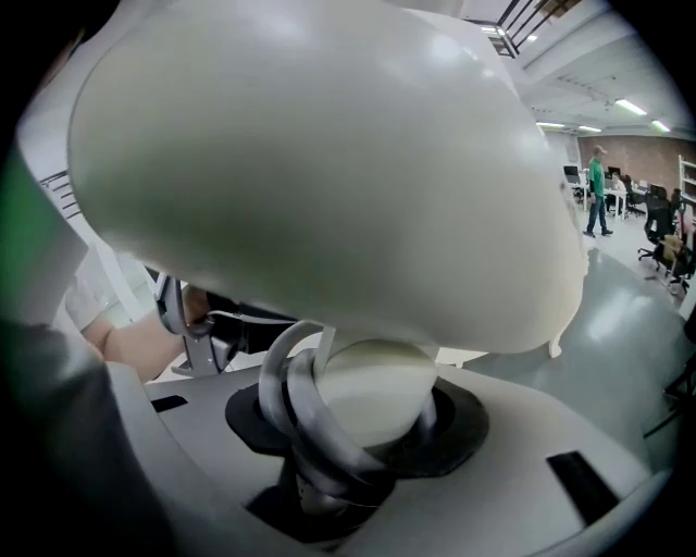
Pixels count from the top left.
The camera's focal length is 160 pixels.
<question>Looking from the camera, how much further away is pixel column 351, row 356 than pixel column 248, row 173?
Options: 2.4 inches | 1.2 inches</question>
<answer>1.2 inches</answer>
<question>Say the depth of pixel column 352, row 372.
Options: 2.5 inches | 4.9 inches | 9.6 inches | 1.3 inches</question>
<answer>2.5 inches</answer>
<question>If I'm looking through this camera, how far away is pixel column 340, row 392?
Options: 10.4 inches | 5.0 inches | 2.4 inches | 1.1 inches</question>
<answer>2.4 inches</answer>
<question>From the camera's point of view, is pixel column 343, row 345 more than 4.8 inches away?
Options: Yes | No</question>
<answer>No</answer>
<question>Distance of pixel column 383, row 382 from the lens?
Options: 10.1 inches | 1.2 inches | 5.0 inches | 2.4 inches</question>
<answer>2.4 inches</answer>
